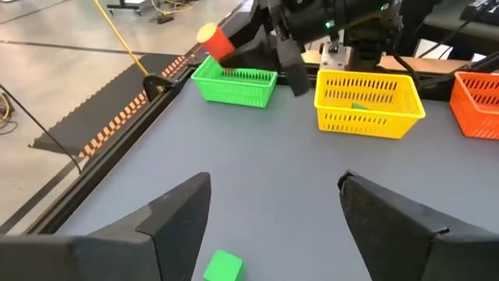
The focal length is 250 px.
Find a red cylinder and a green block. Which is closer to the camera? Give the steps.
Red cylinder: at (214, 41), depth ~ 29.8 cm
Green block: at (224, 260), depth ~ 24.6 cm
Depths: 24.6 < 29.8
Answer: green block
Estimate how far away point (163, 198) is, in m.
0.08
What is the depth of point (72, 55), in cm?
298.8
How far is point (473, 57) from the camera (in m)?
0.53
